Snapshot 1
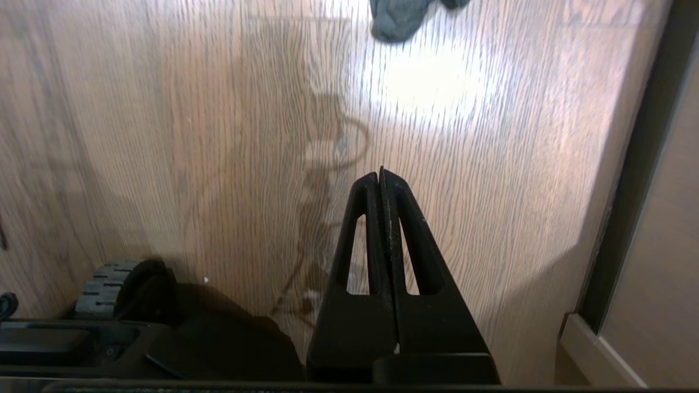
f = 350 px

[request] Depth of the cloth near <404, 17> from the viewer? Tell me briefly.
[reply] About 0.371 meters from the camera.
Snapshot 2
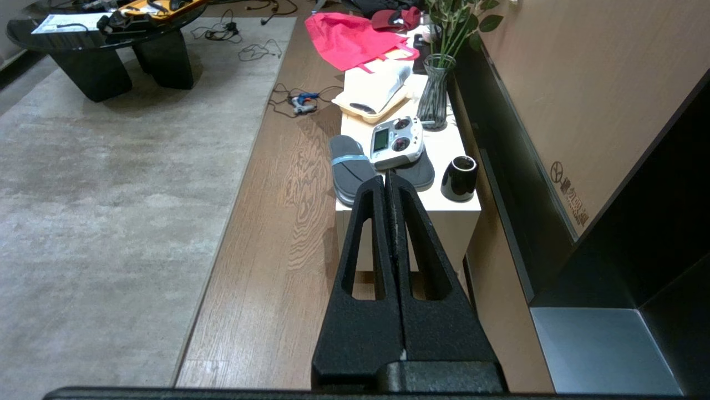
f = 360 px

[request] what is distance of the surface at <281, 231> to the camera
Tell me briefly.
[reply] Maybe 1.369 meters.
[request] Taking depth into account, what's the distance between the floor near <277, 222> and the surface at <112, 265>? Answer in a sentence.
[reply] I get 0.599 meters.
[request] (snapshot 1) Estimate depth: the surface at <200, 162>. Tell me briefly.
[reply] Maybe 0.492 meters.
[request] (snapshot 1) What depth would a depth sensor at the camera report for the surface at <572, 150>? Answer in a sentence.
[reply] The surface at <572, 150> sits about 0.476 meters away.
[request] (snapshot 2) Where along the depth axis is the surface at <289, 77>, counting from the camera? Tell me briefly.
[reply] 2.147 meters, roughly.
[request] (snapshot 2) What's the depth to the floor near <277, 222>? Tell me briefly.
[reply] Approximately 1.396 meters.
